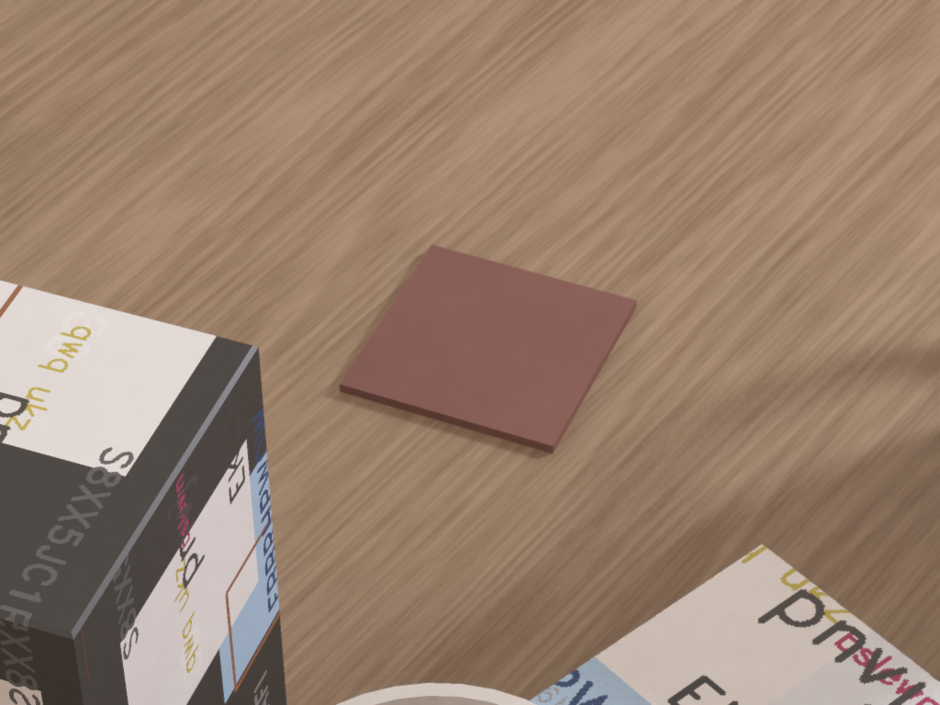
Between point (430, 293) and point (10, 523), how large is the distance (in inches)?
10.07

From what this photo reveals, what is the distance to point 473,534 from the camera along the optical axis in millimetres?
701

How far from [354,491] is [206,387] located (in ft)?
0.571

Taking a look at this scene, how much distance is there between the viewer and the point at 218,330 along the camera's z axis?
753mm

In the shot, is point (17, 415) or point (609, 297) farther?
point (609, 297)

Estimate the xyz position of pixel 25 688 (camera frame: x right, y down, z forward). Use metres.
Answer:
(-0.076, 0.057, 0.512)

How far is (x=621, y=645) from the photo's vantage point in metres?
0.638

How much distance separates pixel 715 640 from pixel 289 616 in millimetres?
103

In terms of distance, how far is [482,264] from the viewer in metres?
0.766

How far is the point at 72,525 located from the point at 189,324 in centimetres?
24.2

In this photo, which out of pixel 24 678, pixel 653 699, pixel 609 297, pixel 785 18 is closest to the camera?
pixel 24 678

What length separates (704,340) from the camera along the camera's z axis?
749 millimetres

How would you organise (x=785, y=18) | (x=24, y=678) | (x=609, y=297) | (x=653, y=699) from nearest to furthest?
(x=24, y=678), (x=653, y=699), (x=609, y=297), (x=785, y=18)

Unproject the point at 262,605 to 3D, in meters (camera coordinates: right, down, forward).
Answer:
(-0.041, 0.049, 0.587)

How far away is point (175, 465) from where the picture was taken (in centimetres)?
52.6

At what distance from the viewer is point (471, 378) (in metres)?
0.735

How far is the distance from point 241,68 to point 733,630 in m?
0.264

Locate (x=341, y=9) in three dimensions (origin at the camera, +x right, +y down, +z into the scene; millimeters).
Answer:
(-37, -97, 851)

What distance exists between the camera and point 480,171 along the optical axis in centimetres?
79.8

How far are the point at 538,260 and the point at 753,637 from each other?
0.533 ft

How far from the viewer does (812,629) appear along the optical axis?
0.641 metres

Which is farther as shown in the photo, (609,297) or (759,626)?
(609,297)
